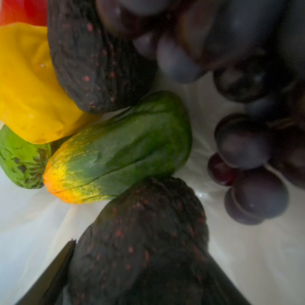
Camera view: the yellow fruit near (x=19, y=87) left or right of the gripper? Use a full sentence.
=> To line up with the yellow fruit near (x=19, y=87), the gripper must shift left.
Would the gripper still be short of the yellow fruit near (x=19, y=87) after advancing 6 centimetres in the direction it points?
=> no
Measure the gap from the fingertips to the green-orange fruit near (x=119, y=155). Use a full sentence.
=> The green-orange fruit near (x=119, y=155) sits 49 millimetres from the gripper's fingertips.
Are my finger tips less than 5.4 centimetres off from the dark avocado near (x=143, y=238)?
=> yes
